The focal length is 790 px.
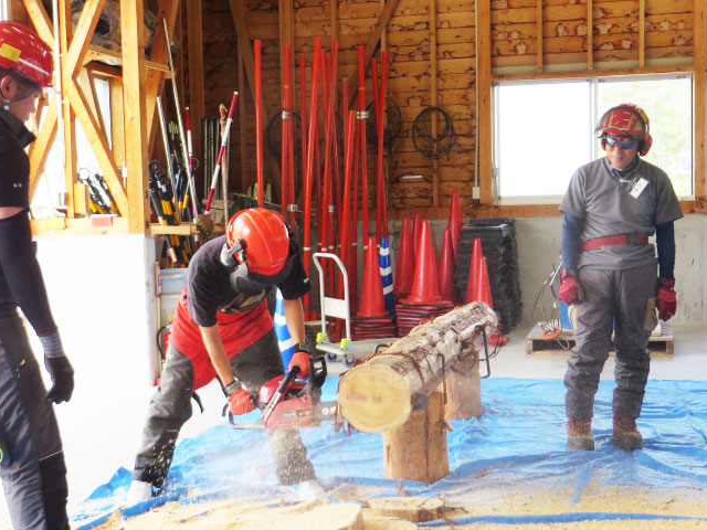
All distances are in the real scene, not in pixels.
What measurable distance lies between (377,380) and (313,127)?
17.8 feet

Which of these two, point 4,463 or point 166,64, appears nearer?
point 4,463

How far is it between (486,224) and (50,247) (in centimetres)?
498

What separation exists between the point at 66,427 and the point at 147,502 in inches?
72.8

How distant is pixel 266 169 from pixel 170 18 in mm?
2571

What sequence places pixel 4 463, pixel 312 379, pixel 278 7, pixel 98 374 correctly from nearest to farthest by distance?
pixel 4 463 < pixel 312 379 < pixel 98 374 < pixel 278 7

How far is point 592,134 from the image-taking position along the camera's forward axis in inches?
387

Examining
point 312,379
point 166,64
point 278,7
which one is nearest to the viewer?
point 312,379

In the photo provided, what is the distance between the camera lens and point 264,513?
3709 millimetres

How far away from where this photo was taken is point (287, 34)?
10.1 meters

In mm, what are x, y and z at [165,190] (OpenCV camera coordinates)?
(-1789, -708, 7425)

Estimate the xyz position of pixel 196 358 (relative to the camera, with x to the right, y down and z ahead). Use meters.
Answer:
(-0.80, 0.47, 3.98)

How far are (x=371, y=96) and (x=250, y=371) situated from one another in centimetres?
663

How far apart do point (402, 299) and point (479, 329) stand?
11.7 feet

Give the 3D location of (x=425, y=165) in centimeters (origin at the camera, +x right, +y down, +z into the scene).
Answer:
(92, -128, 1012)

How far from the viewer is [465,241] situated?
29.8 feet

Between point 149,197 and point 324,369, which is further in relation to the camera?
point 149,197

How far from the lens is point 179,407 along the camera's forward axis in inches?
156

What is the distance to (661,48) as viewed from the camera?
378 inches

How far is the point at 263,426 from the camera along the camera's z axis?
11.3 ft

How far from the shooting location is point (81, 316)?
263 inches

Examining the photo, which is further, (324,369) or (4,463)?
(324,369)

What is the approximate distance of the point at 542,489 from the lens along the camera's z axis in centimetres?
415
